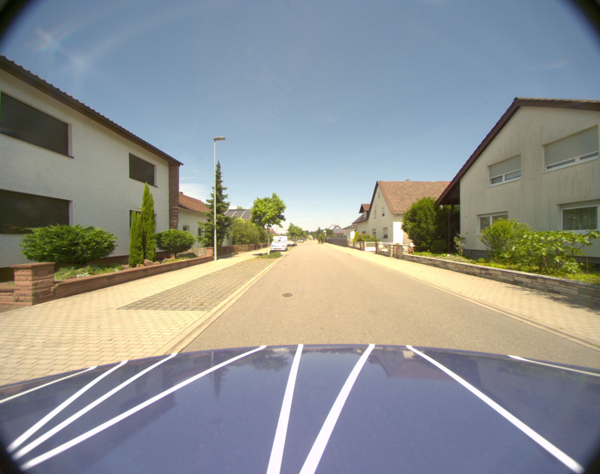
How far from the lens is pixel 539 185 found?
32.0ft

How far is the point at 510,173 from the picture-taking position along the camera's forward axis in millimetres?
11375

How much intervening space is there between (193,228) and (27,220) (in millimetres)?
9957

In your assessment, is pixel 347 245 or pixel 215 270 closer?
pixel 215 270

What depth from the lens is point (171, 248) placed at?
1087 centimetres

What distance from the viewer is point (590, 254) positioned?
318 inches

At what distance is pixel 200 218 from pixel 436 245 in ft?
63.2

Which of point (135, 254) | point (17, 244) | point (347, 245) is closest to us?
point (17, 244)

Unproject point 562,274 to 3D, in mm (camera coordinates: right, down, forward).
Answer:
(8860, 1196, 7147)

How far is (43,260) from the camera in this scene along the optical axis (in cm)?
588

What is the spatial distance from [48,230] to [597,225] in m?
18.9

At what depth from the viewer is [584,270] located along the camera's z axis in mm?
7790

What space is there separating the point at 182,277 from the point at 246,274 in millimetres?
2620

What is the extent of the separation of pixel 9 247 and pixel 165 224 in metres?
7.18

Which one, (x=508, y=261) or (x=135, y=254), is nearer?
(x=508, y=261)

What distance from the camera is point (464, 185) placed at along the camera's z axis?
557 inches

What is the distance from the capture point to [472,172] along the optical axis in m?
13.5

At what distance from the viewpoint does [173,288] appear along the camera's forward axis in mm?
6838

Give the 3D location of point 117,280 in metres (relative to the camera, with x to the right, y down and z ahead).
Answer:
(-5.86, 1.31, 6.73)

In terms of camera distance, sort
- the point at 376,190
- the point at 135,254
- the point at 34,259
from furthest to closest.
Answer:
the point at 376,190, the point at 135,254, the point at 34,259

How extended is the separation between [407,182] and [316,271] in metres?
24.7

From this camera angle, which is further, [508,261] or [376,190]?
[376,190]

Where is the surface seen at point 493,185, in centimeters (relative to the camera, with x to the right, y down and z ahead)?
(1118, -315, 1224)
